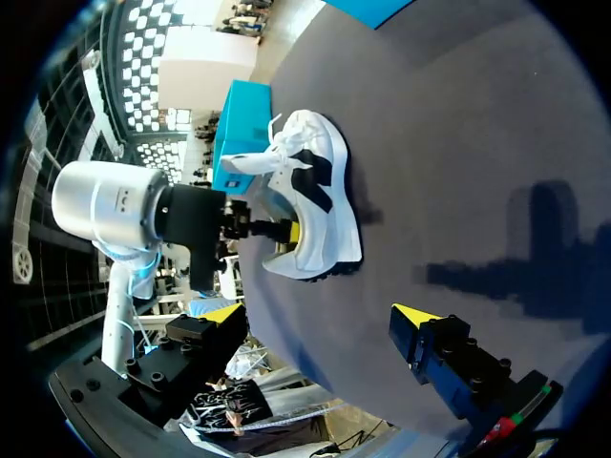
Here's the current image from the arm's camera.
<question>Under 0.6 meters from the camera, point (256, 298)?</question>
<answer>No</answer>
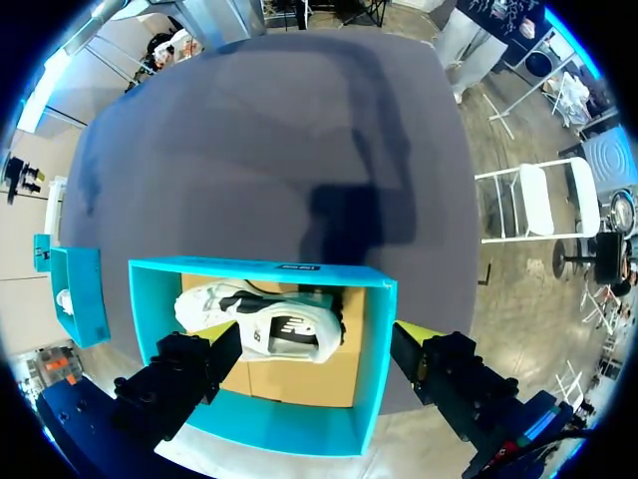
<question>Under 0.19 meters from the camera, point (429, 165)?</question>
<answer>No</answer>
